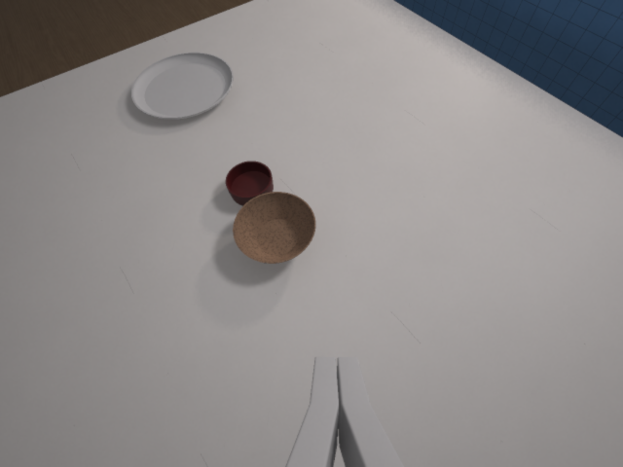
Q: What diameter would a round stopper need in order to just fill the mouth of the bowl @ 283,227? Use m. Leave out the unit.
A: 0.079
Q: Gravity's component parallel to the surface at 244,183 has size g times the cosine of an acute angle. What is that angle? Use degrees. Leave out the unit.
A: 90
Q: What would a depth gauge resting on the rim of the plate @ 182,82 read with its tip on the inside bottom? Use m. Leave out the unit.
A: 0.009
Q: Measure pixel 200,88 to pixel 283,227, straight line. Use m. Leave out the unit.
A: 0.265
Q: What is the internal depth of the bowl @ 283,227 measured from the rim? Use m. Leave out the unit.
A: 0.023
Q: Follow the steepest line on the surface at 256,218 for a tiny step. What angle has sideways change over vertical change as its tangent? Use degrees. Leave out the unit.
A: 43
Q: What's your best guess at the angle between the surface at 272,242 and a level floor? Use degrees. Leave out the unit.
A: 0
